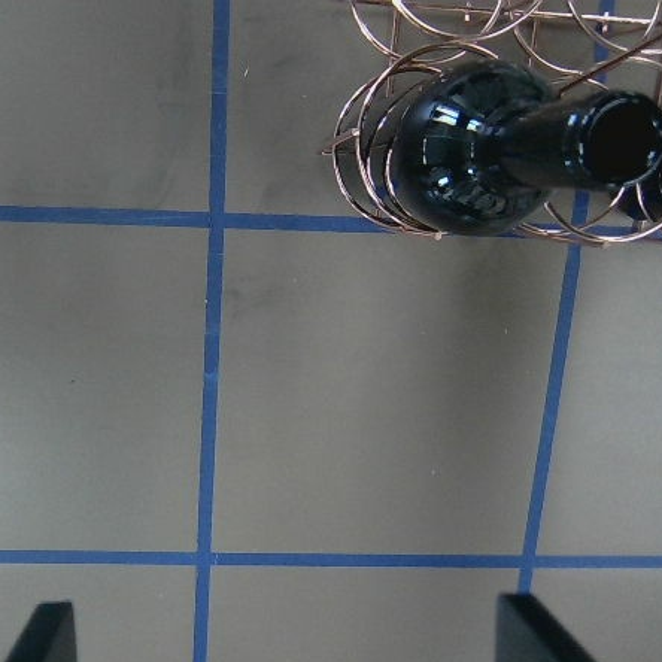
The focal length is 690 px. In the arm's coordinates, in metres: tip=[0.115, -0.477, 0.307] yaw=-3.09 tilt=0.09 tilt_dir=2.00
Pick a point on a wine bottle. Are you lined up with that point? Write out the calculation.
Wine bottle: pixel (486, 140)
Spot straight below the gripper: (234, 366)
Offset right in the picture ≈ 0.089 m
Offset up in the picture ≈ 0.121 m
Picture right, in the arm's axes = (cos(yaw), sin(yaw)) = (cos(-3.09), sin(-3.09)) = (-0.999, -0.052)
Picture up, in the arm's axes = (-sin(yaw), cos(yaw)) = (0.052, -0.999)
Move = offset right × picture right + offset up × picture up = 0.089 × (-0.999, -0.052) + 0.121 × (0.052, -0.999) = (-0.083, -0.126) m
Goal = tip + move = (0.115, -0.477) + (-0.083, -0.126) = (0.032, -0.603) m
Distance to move = √((-0.083)² + (-0.126)²) = 0.151 m
Lined up (within 0.02 m)? 0.151 ≥ 0.02, so no
